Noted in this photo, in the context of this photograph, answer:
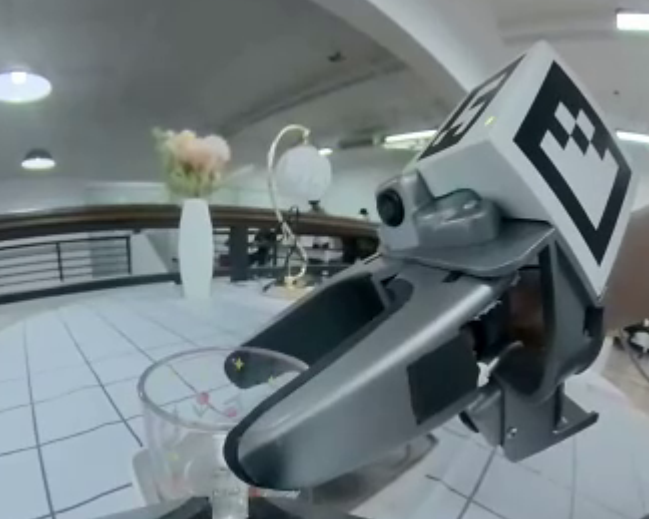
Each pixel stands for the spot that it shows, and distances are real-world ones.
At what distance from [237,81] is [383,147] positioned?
2.91 m

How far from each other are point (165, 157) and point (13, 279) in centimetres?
485.5

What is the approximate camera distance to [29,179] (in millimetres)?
3279

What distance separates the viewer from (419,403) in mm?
78

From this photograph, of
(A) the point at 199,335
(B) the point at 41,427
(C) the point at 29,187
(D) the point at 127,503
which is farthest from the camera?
(C) the point at 29,187

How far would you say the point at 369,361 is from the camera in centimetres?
7.9

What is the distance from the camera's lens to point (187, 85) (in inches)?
153.71

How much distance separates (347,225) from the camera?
58.13 inches

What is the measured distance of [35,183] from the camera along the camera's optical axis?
3.41 m

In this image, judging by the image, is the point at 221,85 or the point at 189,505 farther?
the point at 221,85

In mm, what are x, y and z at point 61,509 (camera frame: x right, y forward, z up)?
(-122, 75, -118)

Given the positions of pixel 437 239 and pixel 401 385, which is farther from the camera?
pixel 437 239

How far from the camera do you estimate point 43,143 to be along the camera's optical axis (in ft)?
10.46

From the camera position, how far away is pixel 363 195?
6470 millimetres

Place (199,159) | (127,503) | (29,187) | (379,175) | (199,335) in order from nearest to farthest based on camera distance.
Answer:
1. (127,503)
2. (199,335)
3. (199,159)
4. (29,187)
5. (379,175)

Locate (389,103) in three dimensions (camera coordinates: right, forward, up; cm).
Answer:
(105.2, 481.5, 236.3)

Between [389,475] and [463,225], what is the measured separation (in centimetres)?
14.6

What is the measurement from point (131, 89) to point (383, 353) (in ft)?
15.93

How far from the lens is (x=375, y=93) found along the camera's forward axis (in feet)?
14.88

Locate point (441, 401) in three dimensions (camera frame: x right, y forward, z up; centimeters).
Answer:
(3.4, 8.0, -3.7)

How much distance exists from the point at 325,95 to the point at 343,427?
5184mm

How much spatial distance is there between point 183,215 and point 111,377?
418 mm

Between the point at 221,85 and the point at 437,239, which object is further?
the point at 221,85
